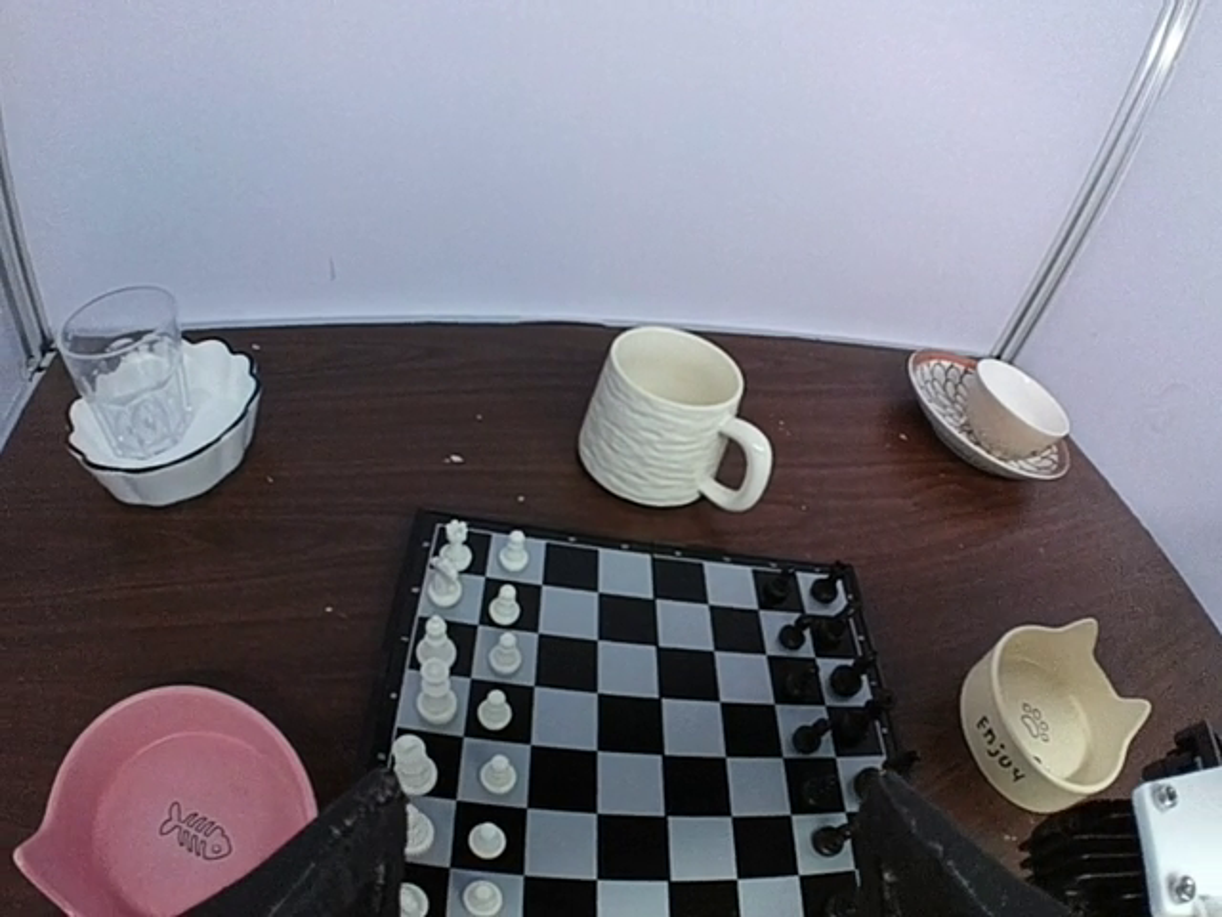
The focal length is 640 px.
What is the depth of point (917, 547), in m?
0.469
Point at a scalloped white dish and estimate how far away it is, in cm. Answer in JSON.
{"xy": [222, 377], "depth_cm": 38.7}
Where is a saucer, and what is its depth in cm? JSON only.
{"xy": [940, 373], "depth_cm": 65.5}
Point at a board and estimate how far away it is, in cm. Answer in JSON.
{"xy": [669, 797], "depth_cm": 27.5}
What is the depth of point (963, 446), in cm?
55.1
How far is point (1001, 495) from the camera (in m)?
0.554
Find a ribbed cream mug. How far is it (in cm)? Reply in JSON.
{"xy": [659, 425], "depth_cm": 38.8}
